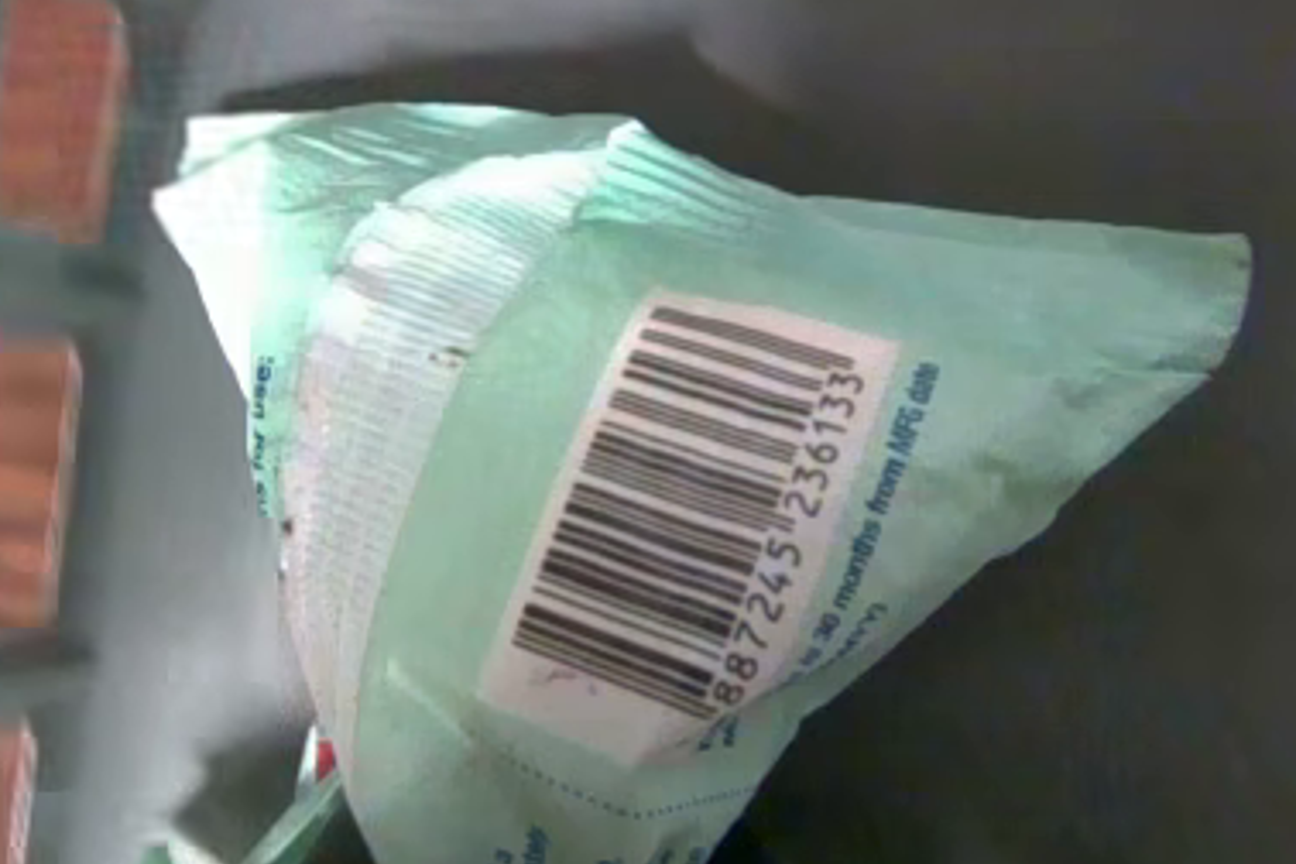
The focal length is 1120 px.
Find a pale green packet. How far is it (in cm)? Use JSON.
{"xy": [697, 402], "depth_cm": 7.0}
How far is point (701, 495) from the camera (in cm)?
6.9
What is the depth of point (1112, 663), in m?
0.08
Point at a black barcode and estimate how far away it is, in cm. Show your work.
Location: (684, 502)
Edges: (617, 687), (767, 329)
Size in the image = √((767 - 617)² + (687 - 329)²) = 388 px
Physical size ≈ 2.4 cm
Distance = focal length × physical size / size in the image = 1120 × 2.4 / 388 = 6.9 cm
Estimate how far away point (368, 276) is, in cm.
8.0
